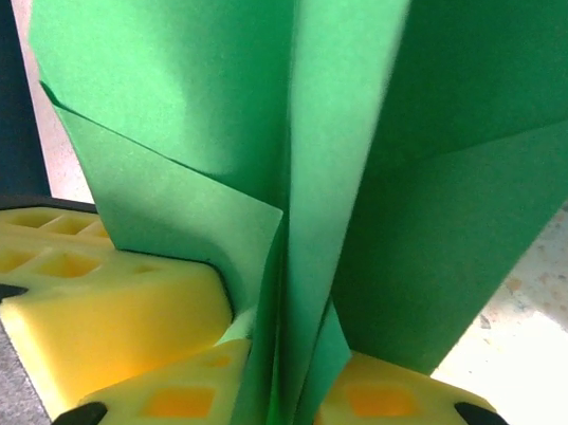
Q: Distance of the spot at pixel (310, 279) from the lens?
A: Approximately 2.6 inches
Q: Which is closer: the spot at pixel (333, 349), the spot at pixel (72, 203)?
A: The spot at pixel (333, 349)
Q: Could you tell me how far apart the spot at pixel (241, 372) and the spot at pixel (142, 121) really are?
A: Approximately 2.0 inches
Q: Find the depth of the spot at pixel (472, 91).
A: Approximately 2.9 inches
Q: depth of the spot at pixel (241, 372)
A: Approximately 2.9 inches
